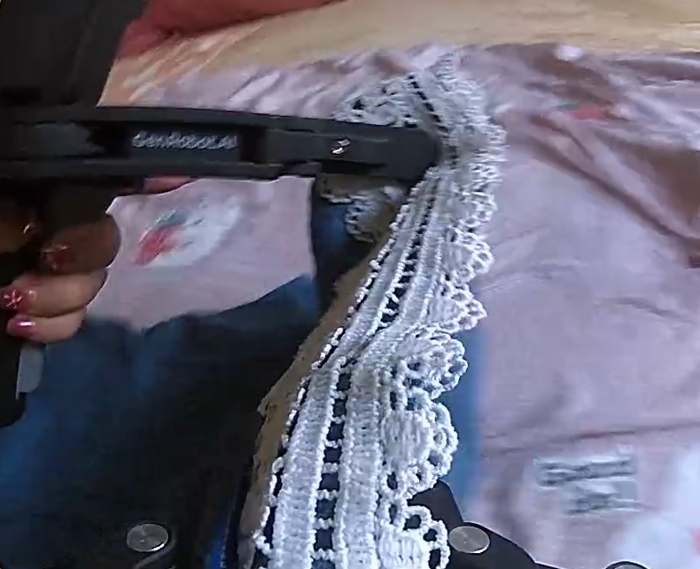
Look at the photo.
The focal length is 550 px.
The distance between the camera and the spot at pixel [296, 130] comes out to six inches.
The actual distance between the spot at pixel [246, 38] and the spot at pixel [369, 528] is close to fifty inches.
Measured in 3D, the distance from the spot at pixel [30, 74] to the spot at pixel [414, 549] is six inches.
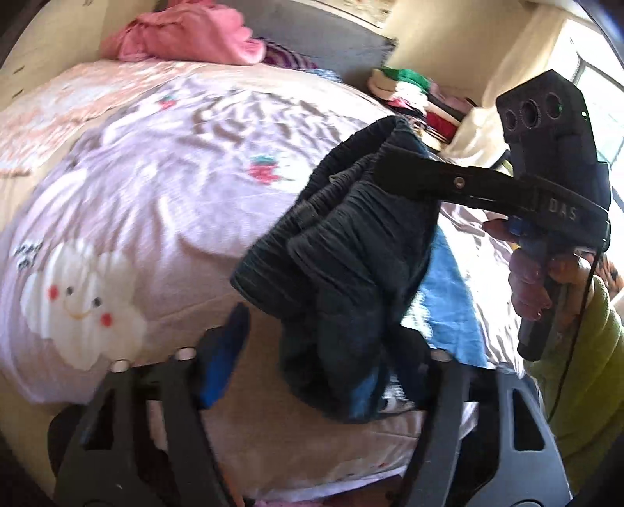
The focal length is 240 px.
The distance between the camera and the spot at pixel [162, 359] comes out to five inches.
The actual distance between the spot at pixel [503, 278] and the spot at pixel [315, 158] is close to eighteen inches.
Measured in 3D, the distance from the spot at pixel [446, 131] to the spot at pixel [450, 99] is fourteen inches.
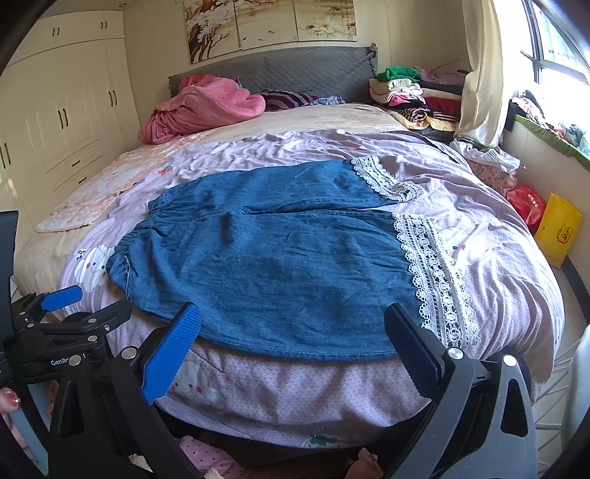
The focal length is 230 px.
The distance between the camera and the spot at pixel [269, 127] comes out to thirty-nine inches.
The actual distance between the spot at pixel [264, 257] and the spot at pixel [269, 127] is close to thirty-seven inches.
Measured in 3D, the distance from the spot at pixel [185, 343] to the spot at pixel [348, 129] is thirty-eight inches.
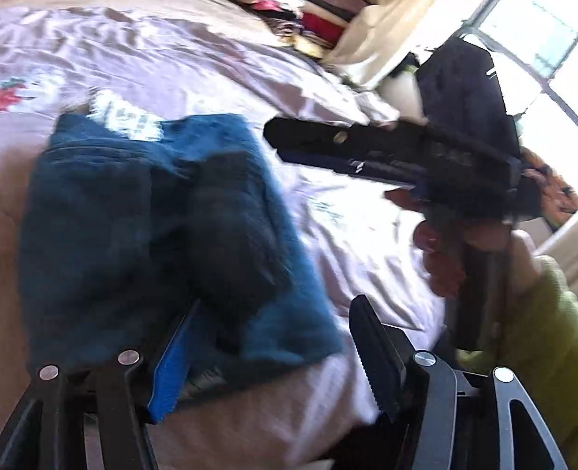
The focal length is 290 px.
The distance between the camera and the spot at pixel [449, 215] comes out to six inches.
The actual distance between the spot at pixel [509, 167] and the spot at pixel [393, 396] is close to five inches.
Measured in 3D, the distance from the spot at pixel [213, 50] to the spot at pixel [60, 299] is twenty-two inches.
